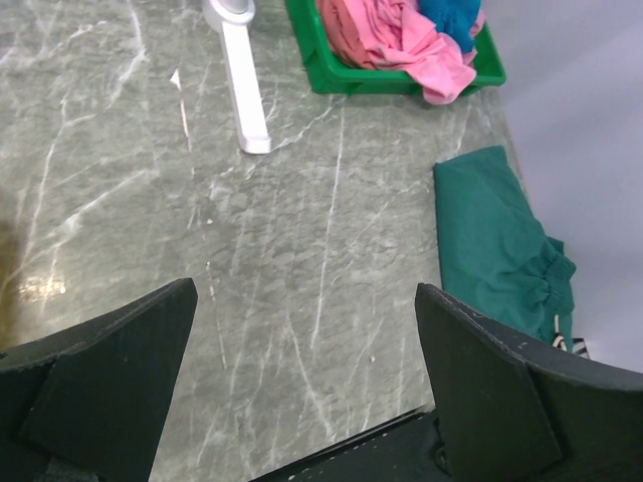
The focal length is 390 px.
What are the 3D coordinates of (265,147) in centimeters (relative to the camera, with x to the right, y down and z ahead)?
(-6.0, -10.6, 43.4)

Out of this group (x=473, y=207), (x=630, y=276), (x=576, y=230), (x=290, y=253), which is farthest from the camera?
(x=576, y=230)

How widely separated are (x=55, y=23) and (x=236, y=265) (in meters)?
0.290

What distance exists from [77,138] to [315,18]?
295 millimetres

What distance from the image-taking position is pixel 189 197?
0.401 metres

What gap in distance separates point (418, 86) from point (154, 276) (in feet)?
1.481

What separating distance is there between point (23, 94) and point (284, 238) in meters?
0.276

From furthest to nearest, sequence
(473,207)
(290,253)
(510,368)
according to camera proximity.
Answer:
(473,207), (290,253), (510,368)

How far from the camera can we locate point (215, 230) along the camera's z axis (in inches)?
16.05

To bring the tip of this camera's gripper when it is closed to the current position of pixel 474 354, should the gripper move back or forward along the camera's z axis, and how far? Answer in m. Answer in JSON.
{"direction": "back", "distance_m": 0.057}

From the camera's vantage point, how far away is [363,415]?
1.460 ft

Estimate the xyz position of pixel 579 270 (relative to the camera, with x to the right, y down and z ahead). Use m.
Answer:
(0.458, 0.048, 0.689)

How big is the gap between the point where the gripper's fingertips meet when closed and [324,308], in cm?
30.7

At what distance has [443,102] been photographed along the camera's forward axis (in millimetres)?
569

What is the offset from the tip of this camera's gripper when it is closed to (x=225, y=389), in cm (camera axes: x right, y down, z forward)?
(-8.5, 12.3, 22.8)

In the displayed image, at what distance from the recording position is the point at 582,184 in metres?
0.669

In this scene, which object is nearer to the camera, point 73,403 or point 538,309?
point 73,403

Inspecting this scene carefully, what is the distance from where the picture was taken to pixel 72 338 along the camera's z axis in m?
0.088

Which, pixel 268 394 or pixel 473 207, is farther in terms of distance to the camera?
pixel 473 207

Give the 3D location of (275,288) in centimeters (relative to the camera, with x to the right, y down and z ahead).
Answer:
(-4.8, 4.9, 42.7)

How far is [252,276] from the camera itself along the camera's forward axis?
0.417 meters

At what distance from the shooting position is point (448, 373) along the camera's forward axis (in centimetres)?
11.1

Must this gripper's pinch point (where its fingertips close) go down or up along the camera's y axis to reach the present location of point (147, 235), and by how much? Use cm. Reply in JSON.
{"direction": "up", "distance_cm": 2.5}

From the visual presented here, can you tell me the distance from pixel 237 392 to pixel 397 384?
0.201 m

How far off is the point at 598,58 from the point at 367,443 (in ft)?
2.252

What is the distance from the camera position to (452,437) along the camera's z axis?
107mm

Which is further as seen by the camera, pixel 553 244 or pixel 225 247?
pixel 553 244
